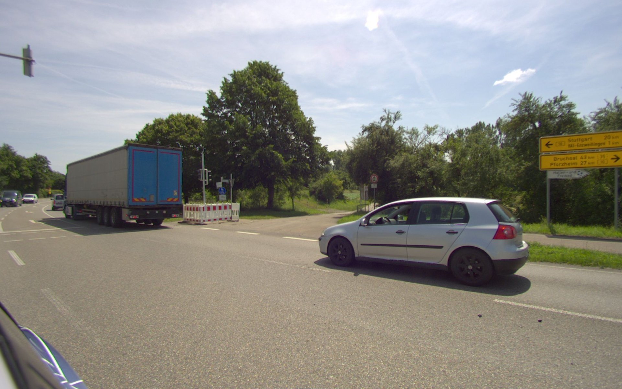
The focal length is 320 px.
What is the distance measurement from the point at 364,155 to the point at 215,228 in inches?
440

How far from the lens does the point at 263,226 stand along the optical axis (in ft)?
56.5

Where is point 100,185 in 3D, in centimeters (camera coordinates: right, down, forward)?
(-1149, -45, 1802)

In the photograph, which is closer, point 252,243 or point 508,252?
point 508,252

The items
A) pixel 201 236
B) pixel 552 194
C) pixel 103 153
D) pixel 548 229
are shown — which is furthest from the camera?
pixel 103 153

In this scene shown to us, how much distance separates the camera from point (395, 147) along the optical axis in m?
24.0

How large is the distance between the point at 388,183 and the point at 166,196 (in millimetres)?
14680

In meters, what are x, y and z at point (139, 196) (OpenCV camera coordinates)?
(-7.41, 0.13, 14.34)

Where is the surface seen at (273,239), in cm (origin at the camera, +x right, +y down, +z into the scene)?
(-121, 166, 1203)

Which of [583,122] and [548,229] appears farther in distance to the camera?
[583,122]

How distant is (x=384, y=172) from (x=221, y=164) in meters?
15.0

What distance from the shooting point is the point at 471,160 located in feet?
53.0

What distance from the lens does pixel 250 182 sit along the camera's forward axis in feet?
106

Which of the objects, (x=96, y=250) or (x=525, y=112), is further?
(x=525, y=112)

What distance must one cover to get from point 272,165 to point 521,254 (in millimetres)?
23470

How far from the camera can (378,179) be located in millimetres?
21745

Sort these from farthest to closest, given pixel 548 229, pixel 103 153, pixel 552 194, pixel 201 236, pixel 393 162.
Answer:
pixel 393 162
pixel 103 153
pixel 552 194
pixel 201 236
pixel 548 229

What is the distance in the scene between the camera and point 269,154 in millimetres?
27076

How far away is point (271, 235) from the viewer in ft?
43.4

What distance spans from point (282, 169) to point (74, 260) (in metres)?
19.8

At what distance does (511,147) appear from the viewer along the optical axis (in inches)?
714

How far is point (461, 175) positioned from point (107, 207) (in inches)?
755

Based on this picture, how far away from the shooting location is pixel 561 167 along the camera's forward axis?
12.2 m
